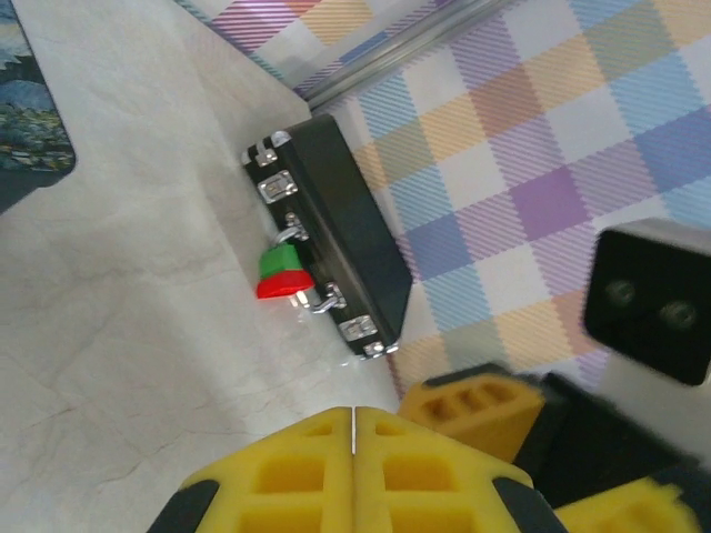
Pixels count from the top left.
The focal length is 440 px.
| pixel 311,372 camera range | 18.7 inches |
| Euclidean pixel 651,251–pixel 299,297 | 15.9 inches |
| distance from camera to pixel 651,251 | 5.0 inches |
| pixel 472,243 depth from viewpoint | 27.1 inches |
